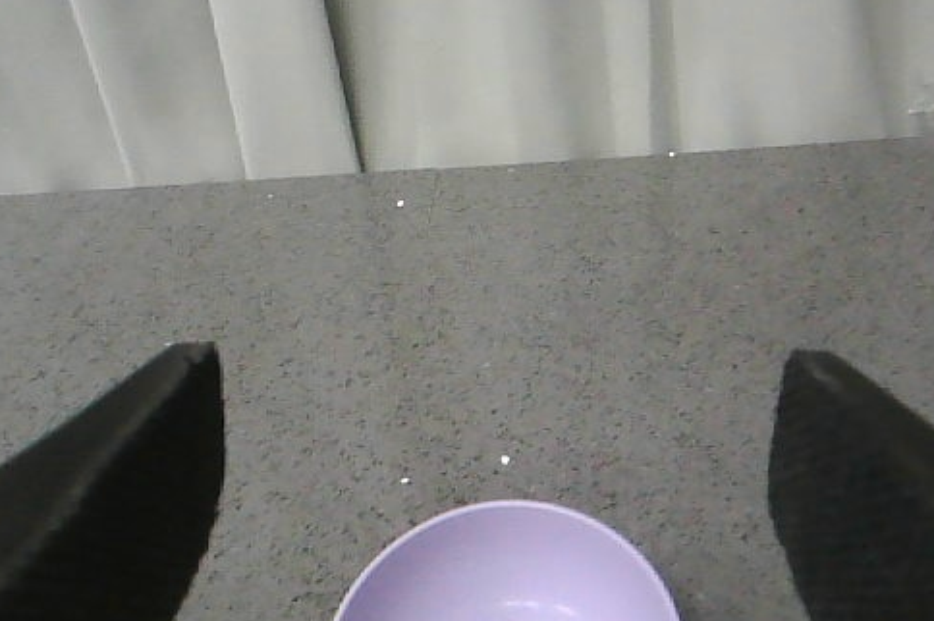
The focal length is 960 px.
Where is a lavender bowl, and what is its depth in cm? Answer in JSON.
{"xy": [500, 585], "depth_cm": 41.0}
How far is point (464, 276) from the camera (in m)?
0.649
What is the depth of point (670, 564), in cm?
44.3
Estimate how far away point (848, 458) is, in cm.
9.9
